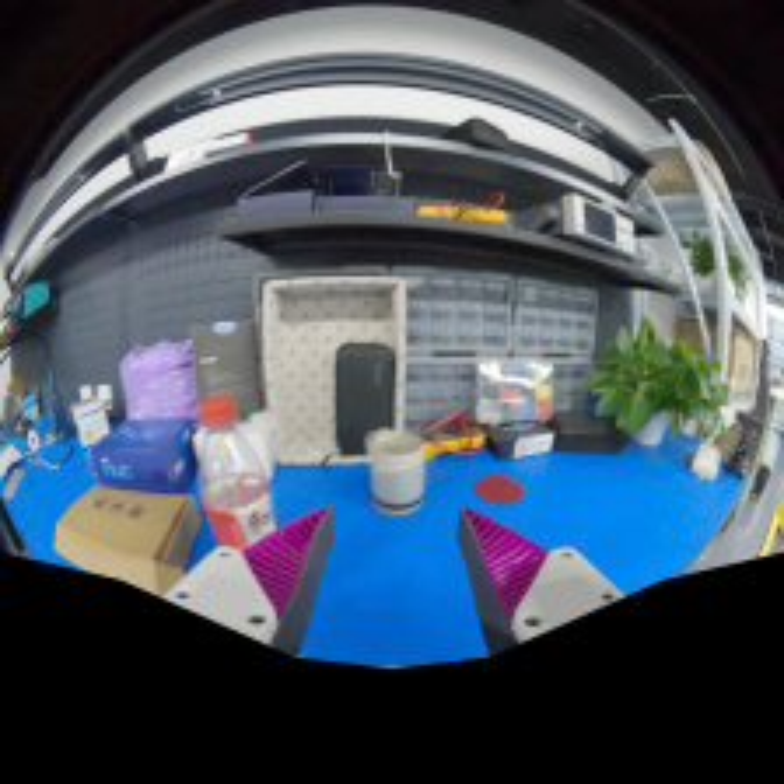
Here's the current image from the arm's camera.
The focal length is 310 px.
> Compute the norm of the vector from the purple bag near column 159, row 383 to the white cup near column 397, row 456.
51.8 cm
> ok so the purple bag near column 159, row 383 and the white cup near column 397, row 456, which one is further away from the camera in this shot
the purple bag
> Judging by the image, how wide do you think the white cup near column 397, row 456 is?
7.6 cm
